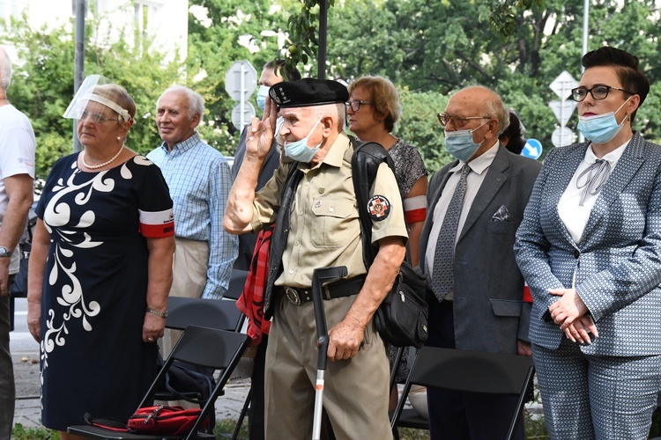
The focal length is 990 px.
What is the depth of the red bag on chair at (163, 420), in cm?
449.2
